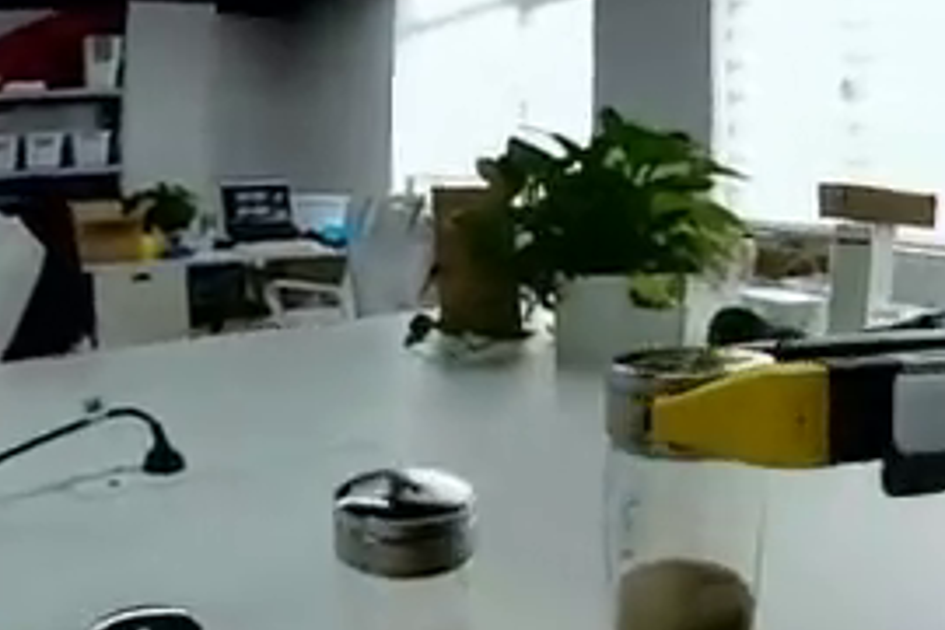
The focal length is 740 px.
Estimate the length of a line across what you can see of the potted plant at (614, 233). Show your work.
Actual size ≈ 31.2 cm
Opposite edges: (515, 265), (718, 200)
Size in pixels = √((718 - 515)² + (265 - 200)²) = 213 px
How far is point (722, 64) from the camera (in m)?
2.541
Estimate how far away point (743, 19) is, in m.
2.459
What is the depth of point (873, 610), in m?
0.377
